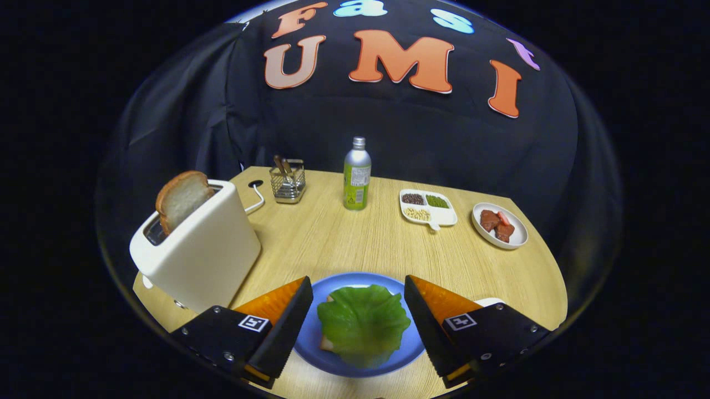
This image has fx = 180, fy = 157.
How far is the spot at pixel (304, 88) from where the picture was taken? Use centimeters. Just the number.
54.7

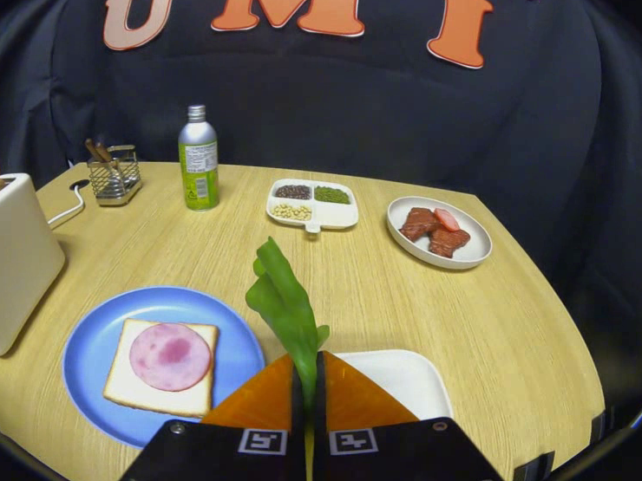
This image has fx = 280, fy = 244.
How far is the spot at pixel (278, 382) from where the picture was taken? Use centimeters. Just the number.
10.8

